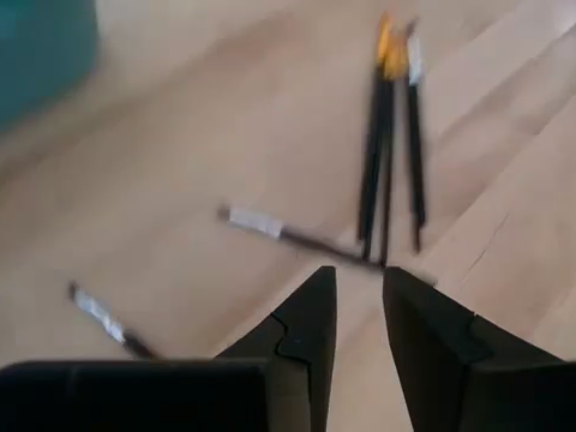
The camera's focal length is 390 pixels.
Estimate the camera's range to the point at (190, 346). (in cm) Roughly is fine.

21 cm

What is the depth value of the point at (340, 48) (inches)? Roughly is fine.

11 in

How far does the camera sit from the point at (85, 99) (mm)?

225 mm

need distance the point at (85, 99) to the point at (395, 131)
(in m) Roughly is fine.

0.19 m

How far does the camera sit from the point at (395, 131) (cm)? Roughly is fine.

26 cm

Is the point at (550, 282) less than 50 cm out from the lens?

Yes

